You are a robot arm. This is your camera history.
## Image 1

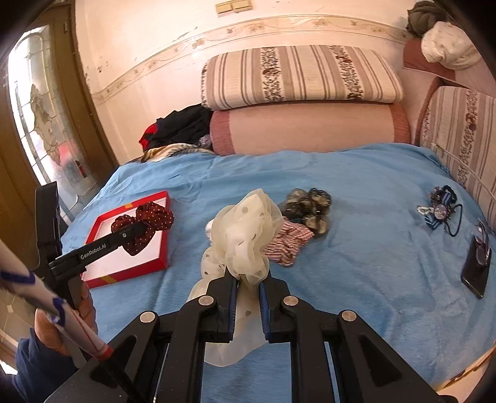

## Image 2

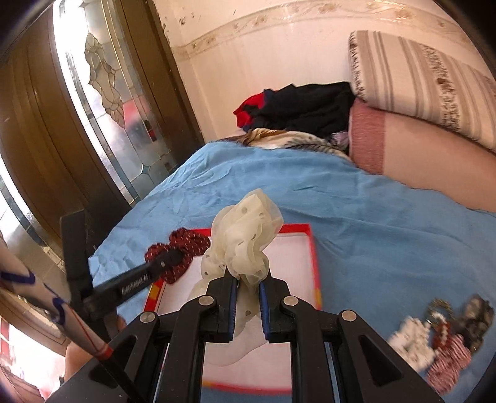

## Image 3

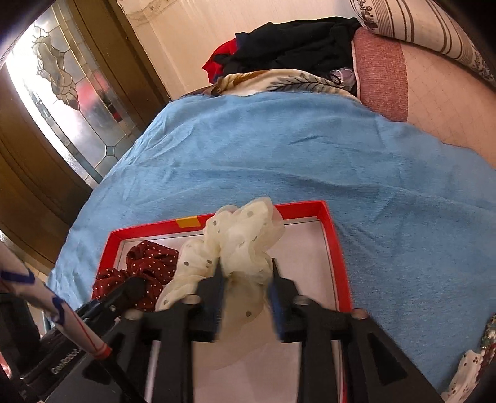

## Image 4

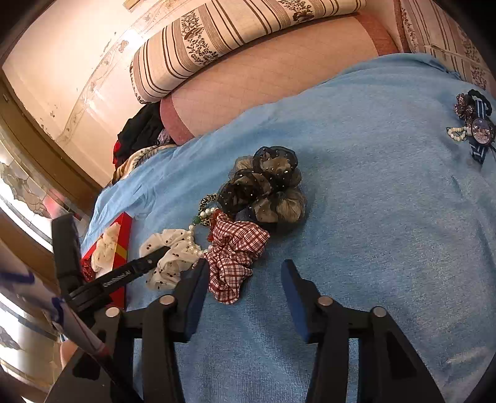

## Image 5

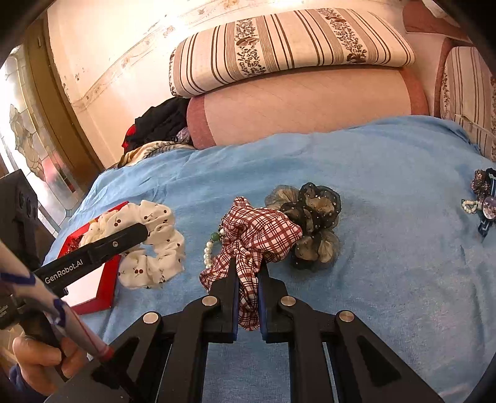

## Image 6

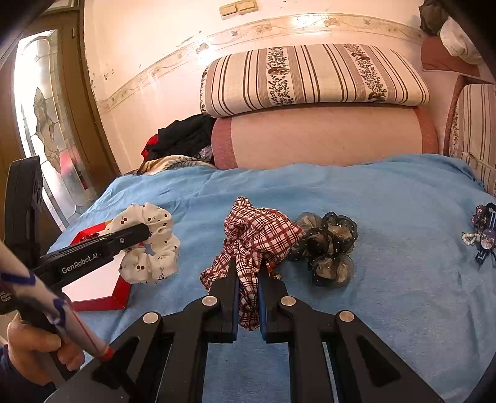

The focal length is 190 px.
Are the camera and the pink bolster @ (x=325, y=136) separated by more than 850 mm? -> no
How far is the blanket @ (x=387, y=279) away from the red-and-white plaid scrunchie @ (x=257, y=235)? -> 187 mm
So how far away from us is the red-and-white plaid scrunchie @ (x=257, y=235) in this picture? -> 116 mm
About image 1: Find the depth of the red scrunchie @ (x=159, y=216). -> 255 mm
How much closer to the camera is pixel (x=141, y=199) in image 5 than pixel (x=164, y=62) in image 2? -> 297 mm
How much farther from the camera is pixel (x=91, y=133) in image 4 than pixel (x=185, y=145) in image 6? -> 109 mm
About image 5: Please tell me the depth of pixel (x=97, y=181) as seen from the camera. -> 627 mm
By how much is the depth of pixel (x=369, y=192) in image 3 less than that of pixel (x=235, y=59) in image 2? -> 518 mm
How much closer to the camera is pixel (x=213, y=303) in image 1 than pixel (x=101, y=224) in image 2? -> 645 mm
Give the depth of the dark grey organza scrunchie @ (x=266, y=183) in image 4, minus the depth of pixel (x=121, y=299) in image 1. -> -104 mm
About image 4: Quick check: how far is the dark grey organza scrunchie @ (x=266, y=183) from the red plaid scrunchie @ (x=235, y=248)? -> 66 mm
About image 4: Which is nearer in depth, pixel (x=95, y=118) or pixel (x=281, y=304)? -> pixel (x=281, y=304)
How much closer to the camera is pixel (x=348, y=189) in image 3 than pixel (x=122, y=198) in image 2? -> 608 mm
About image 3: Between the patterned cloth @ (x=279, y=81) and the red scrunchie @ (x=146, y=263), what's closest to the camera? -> the red scrunchie
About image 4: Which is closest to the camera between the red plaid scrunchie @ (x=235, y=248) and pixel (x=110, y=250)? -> the red plaid scrunchie @ (x=235, y=248)
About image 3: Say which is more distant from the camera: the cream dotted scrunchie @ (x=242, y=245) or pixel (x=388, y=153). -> pixel (x=388, y=153)
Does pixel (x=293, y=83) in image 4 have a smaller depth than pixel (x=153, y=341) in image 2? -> no
